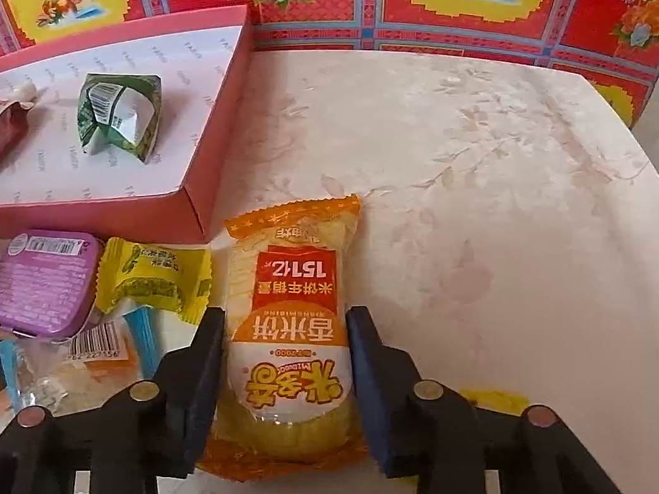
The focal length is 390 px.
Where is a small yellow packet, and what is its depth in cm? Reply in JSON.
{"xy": [149, 274], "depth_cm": 12.5}
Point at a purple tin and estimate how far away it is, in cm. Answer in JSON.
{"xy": [41, 291], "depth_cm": 12.4}
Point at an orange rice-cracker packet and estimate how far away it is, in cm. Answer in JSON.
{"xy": [286, 416], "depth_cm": 9.0}
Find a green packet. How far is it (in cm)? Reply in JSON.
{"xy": [118, 107], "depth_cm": 17.4}
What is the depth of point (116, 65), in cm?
25.5
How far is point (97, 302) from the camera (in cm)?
12.6
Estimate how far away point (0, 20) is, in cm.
22.2
